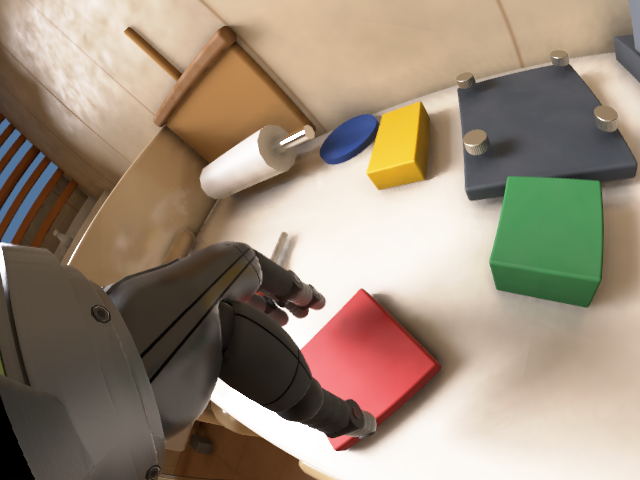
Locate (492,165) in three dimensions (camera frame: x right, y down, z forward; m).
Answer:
(0.119, -0.051, 0.163)

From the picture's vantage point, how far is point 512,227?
120mm

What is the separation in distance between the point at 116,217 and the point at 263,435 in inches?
17.44

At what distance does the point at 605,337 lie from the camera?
0.268 feet

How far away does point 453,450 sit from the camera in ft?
0.342

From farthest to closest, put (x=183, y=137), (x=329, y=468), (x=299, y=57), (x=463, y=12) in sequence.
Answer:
(x=183, y=137), (x=299, y=57), (x=463, y=12), (x=329, y=468)

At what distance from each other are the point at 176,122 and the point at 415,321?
1.780 ft

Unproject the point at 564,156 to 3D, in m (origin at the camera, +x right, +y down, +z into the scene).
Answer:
(0.158, -0.054, 0.125)

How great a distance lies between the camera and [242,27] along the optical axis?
0.285 metres

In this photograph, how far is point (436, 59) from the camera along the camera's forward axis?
0.258 metres

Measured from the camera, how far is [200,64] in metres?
0.330

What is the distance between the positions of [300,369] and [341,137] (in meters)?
0.329

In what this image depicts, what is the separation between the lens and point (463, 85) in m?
0.209

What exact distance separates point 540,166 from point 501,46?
19.1 centimetres

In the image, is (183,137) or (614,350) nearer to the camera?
(614,350)

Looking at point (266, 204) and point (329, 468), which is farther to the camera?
point (266, 204)

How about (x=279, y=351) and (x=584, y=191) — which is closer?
(x=279, y=351)

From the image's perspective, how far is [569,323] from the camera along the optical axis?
10.0 centimetres

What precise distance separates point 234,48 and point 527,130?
36.1cm

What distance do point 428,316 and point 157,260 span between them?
485mm

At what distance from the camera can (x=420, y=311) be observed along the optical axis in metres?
0.167

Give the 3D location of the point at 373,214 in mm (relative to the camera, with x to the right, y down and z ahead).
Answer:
(48, -23, 246)

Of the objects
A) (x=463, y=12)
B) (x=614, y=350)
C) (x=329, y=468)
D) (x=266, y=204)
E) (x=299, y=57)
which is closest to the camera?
(x=614, y=350)
